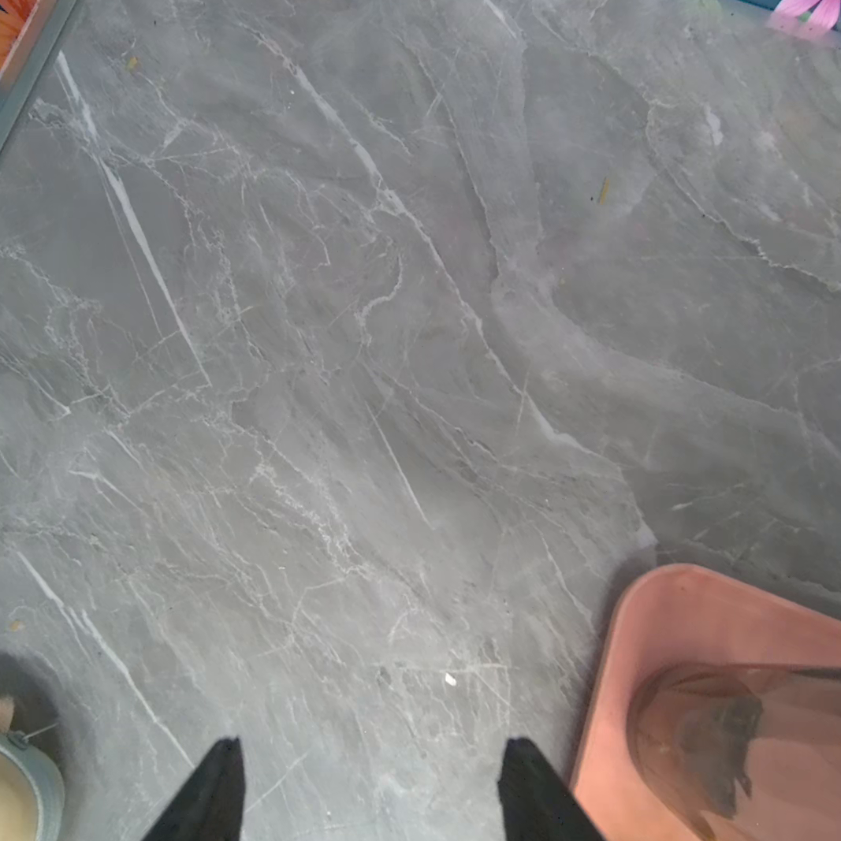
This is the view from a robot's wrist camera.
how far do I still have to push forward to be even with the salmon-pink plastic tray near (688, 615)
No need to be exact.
Still 0.13 metres.
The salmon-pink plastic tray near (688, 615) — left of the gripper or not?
No
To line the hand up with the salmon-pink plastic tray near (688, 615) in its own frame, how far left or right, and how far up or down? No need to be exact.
The gripper should go 0.14 metres to the right and 0.08 metres down.
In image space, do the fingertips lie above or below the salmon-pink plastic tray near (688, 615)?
The fingertips appear below the salmon-pink plastic tray near (688, 615) in the 2D image.
